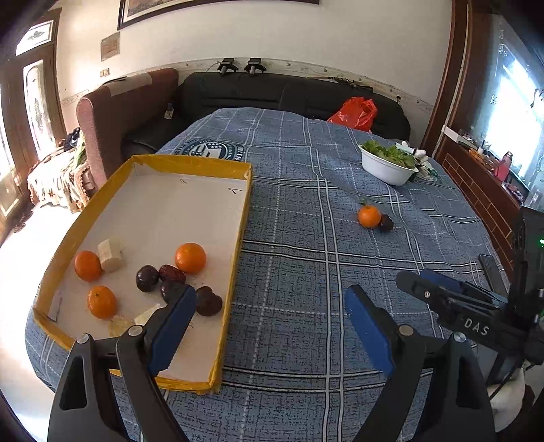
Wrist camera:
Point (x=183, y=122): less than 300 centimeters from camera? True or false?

true

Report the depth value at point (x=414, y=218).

34.1 centimeters

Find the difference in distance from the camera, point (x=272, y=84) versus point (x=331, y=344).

108.7 centimeters

